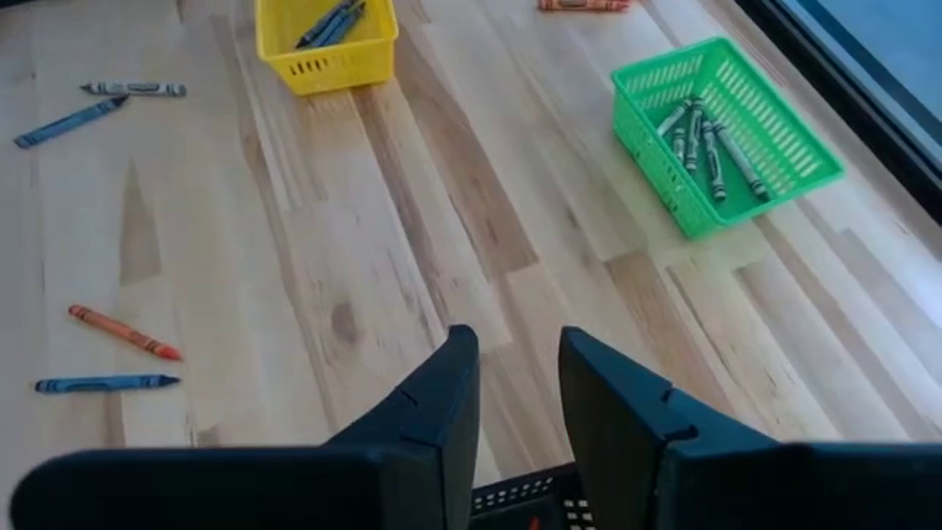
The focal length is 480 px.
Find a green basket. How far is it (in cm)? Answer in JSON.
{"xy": [708, 71], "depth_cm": 41.1}
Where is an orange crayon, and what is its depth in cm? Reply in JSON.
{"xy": [80, 311], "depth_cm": 34.0}
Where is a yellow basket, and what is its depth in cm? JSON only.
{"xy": [345, 65], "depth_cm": 40.5}
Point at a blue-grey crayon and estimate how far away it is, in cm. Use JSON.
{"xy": [109, 105], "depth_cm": 41.7}
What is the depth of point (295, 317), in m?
0.347
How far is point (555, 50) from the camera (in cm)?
46.2
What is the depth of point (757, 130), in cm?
39.0
